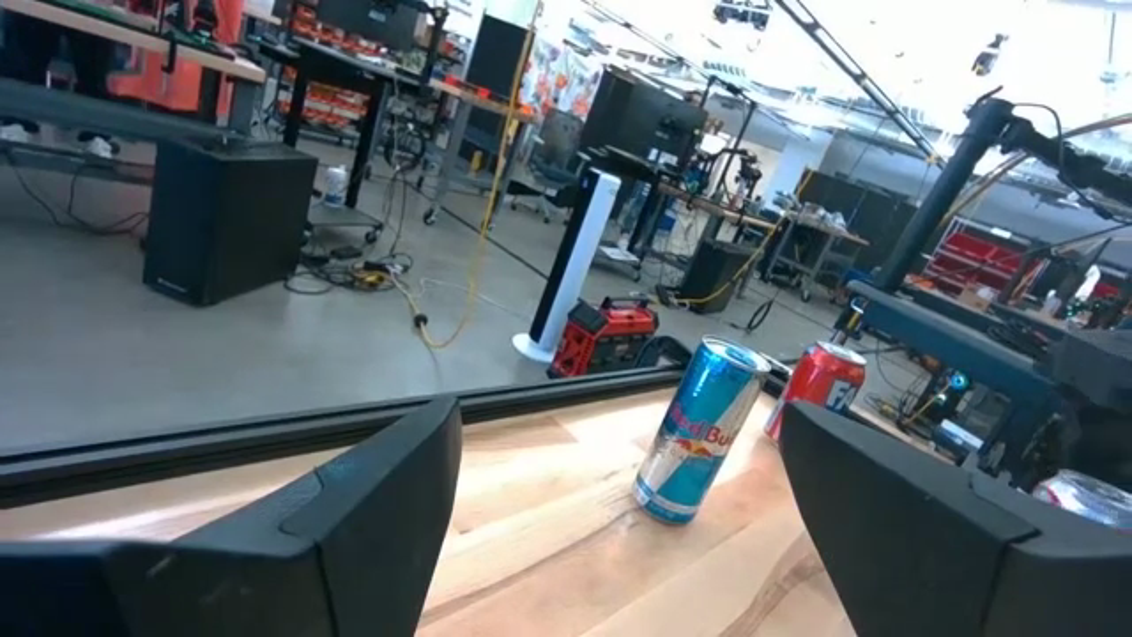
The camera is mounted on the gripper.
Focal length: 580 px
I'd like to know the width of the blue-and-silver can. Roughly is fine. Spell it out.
Five centimetres

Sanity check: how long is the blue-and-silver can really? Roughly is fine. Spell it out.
Fourteen centimetres

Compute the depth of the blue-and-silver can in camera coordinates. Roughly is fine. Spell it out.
Thirty-nine centimetres

